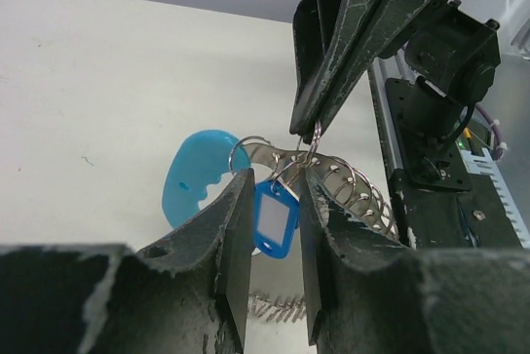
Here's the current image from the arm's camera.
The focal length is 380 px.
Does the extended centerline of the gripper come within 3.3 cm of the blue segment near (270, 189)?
yes
